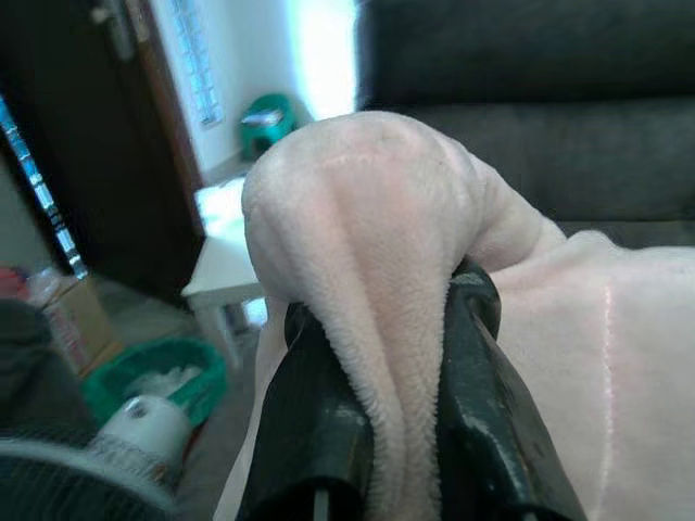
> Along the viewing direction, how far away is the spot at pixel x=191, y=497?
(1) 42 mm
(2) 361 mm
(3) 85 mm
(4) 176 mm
2
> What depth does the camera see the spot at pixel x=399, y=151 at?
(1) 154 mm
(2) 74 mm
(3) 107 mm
2
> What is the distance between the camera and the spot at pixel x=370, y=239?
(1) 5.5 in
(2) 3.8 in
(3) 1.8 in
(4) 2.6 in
4
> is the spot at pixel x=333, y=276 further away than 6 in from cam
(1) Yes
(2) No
2
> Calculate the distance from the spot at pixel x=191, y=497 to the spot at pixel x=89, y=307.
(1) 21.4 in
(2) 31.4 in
2
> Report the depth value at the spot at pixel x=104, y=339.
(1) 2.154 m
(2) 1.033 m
2
